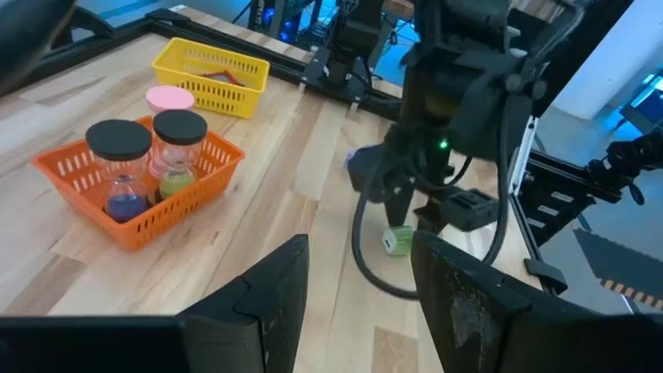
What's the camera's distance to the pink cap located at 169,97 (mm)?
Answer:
327 mm
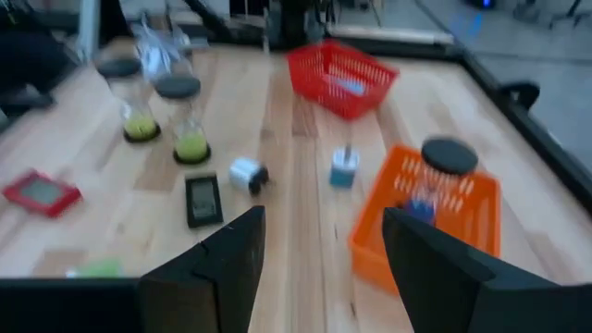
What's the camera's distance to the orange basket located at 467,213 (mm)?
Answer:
327 mm
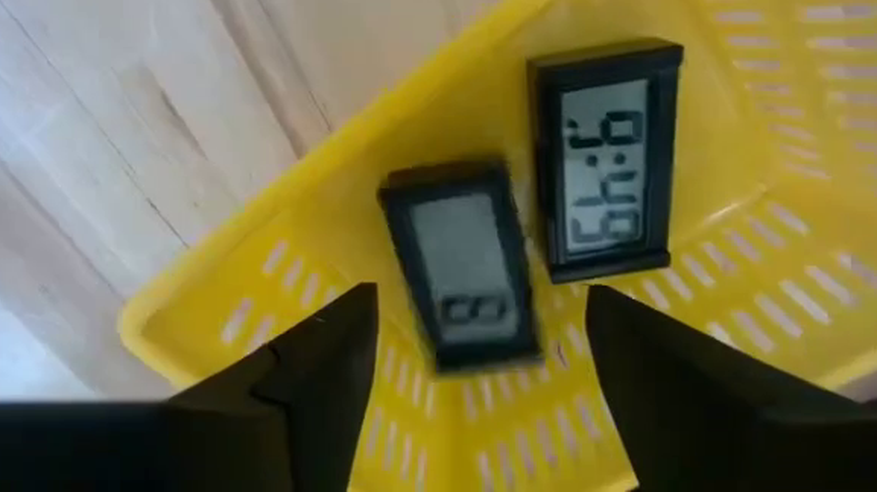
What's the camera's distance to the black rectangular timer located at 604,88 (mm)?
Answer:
121 mm
